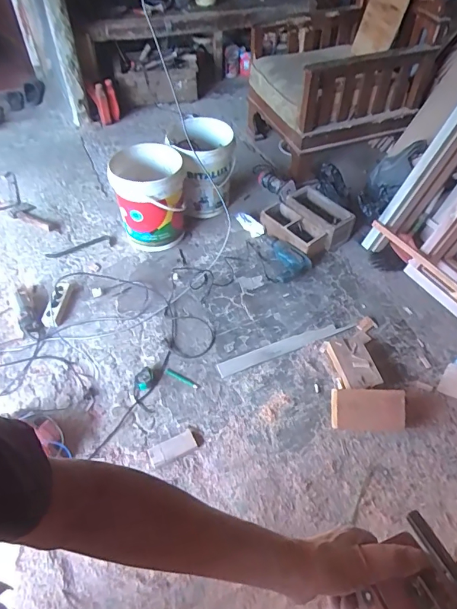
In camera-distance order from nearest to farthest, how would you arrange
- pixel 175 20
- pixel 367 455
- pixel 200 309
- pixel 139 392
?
pixel 367 455 → pixel 139 392 → pixel 200 309 → pixel 175 20

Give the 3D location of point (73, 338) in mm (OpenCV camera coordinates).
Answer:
(-583, 127, 1621)

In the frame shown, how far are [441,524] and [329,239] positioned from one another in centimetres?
114.8

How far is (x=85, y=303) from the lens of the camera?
171.8 centimetres

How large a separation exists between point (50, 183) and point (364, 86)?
1.63 m

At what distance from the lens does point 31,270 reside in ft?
5.98

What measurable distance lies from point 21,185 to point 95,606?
1.85 m

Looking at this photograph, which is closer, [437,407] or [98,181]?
[437,407]

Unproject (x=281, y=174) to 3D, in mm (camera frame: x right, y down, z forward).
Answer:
(289, -704, 2332)

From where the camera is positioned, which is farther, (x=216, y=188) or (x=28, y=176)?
(x=28, y=176)

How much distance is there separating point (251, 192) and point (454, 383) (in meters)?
1.35

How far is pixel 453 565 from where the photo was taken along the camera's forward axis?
52.9cm

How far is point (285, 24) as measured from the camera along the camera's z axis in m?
2.26

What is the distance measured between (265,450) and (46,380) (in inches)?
31.71

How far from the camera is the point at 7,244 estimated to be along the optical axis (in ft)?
6.29

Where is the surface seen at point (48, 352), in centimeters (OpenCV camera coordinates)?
(-66.4, 17.8, 159.1)

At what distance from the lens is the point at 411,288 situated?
1783mm

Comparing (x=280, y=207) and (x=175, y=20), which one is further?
(x=175, y=20)

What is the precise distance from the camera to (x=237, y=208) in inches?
87.86

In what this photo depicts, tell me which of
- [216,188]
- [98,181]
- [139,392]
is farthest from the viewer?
[98,181]

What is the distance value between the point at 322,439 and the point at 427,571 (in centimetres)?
95.9

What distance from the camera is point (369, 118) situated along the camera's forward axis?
85.34 inches

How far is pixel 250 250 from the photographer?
1968mm
